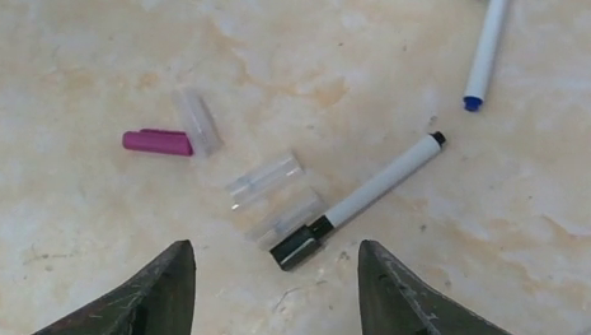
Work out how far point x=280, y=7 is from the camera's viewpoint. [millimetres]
around 325 mm

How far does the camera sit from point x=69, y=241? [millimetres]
around 314 mm

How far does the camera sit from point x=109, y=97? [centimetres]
around 33.5 cm

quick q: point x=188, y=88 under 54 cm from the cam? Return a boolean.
true

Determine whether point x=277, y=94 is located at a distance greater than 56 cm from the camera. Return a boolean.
false

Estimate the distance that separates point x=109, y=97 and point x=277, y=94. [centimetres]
around 10.6 cm

